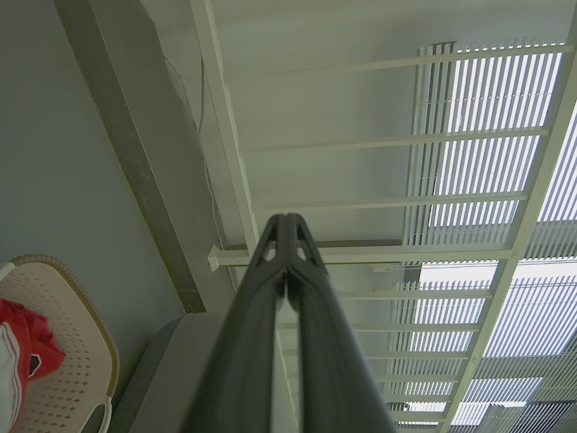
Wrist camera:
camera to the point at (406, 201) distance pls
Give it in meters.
0.860 m.

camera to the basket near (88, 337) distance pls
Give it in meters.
0.453 m.

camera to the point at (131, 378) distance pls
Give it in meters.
0.647 m.

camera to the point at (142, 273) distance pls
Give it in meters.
0.770 m.

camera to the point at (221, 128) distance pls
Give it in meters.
0.763 m.

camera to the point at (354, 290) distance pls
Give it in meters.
1.225 m.

